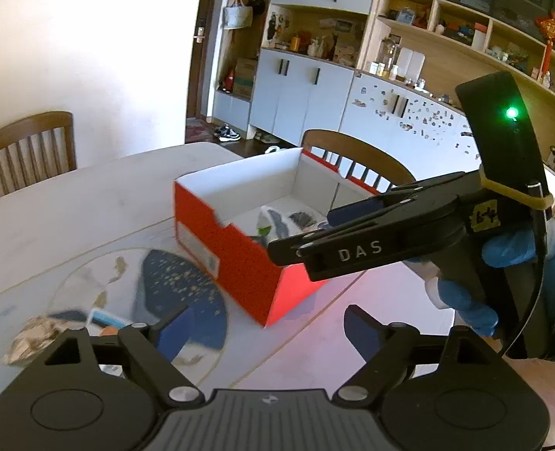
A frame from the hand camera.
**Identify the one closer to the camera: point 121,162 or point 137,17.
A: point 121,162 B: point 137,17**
A: point 121,162

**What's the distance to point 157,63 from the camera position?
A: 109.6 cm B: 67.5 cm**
A: 109.6 cm

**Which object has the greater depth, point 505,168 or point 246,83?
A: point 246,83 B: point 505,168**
A: point 246,83

